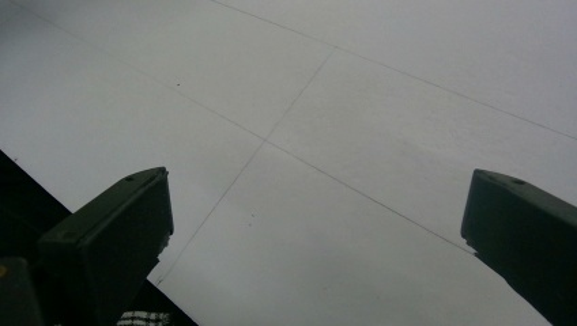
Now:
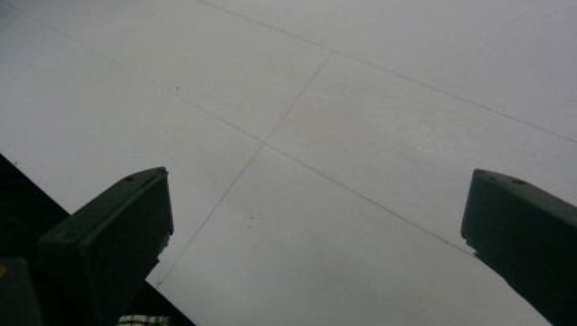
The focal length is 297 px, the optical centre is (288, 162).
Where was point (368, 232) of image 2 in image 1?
[369, 231]
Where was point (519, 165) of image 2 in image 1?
[522, 164]
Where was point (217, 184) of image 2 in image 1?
[217, 181]
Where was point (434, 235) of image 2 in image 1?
[436, 234]
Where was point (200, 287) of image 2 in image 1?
[201, 285]
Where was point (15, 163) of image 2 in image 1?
[16, 160]
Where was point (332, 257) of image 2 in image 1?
[333, 256]
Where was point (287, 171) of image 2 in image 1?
[288, 169]
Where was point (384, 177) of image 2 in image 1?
[386, 175]
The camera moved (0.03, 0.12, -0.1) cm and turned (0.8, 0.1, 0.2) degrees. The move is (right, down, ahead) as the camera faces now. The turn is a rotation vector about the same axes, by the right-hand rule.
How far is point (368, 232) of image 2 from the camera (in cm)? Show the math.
In image 1: (369, 231)
Lens distortion: small
Corrected for the turn = (369, 231) rotated by (-0.8, -0.1, -0.2) degrees = (369, 235)
Parallax in y = 235 - 232 = 3 px, too small to triangulate
Depth: about 16.8 cm
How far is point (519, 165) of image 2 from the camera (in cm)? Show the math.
In image 1: (522, 164)
Lens distortion: small
Corrected for the turn = (522, 164) rotated by (-0.8, -0.1, -0.2) degrees = (521, 167)
Parallax in x = 521 - 519 = 2 px, too small to triangulate
Depth: about 17.3 cm
